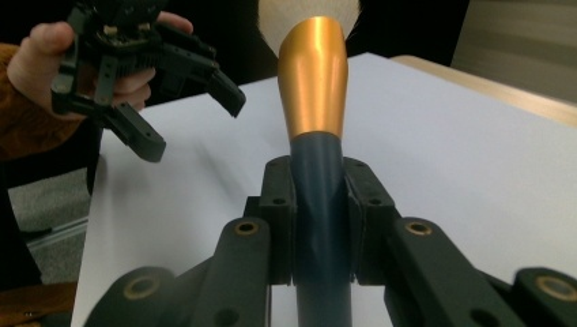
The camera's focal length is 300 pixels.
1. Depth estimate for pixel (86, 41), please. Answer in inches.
8.2 inches.
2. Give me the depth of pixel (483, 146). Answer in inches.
12.2 inches.
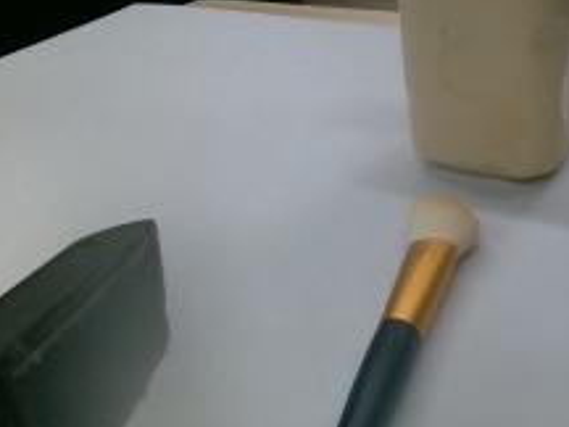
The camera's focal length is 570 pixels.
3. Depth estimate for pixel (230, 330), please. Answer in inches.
9.5 inches.
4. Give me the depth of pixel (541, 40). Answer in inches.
9.0 inches.
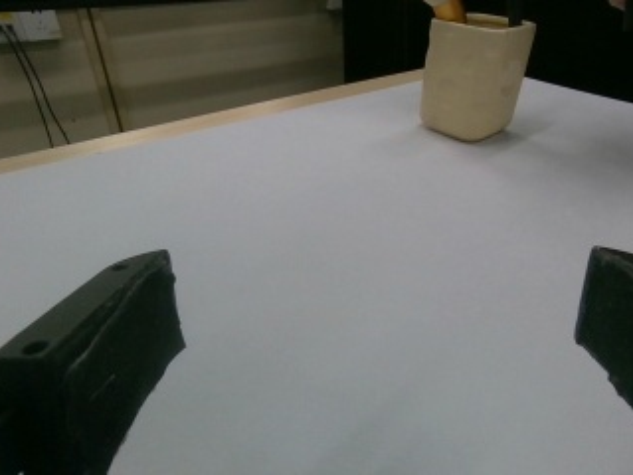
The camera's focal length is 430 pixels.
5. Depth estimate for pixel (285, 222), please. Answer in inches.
12.3 inches.
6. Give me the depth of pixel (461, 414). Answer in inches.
7.3 inches.
